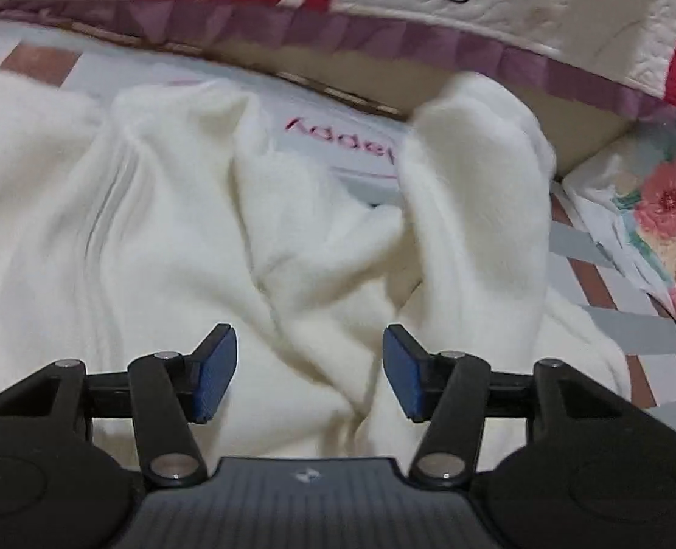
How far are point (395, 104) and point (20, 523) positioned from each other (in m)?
0.518

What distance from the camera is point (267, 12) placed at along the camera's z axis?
0.389 m

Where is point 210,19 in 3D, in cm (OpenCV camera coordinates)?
(-12.3, -24.9, 38.5)

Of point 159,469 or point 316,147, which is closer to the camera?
point 159,469

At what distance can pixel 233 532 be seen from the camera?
5.3 centimetres

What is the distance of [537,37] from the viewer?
0.431m

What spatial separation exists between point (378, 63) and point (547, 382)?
17.28 inches

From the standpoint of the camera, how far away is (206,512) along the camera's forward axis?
2.19 inches

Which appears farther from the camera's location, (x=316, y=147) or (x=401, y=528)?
(x=316, y=147)

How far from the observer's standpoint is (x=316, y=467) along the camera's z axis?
6.7cm

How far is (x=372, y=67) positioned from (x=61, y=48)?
322 mm

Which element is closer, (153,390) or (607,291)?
(153,390)

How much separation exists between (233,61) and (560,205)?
18.82 inches

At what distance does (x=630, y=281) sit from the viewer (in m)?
0.568

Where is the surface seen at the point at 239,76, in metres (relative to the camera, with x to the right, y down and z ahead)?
(-0.098, -0.199, 0.422)

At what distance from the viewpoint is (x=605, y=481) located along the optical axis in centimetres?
5.8

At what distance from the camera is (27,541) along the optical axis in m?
0.042
